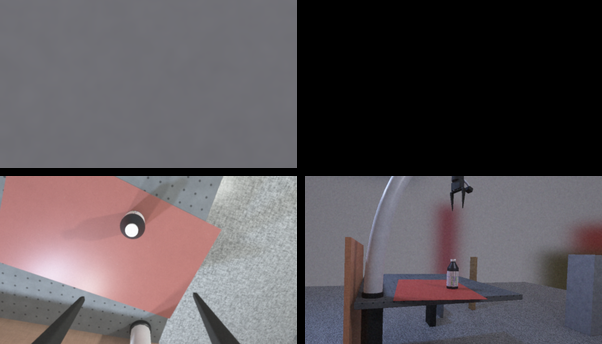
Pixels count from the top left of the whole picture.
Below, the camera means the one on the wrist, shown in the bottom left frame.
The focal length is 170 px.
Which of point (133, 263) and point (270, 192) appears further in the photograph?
point (270, 192)

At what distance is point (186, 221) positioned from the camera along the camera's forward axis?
0.562 meters

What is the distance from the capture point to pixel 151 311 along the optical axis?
0.687m

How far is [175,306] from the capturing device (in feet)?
2.245

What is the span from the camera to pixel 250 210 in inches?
47.55

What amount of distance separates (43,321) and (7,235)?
344mm

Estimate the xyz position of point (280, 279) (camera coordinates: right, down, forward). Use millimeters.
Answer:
(1172, 175, 1434)

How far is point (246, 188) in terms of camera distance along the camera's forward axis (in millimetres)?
1151

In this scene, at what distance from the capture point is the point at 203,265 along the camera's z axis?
1353 mm

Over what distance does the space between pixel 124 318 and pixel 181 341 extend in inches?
46.06

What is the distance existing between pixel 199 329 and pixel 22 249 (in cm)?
152.5

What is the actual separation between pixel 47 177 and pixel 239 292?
5.134ft

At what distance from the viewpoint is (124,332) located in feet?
2.364

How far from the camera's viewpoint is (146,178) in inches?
20.11

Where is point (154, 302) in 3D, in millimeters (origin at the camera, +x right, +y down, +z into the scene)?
(26, 167, 671)
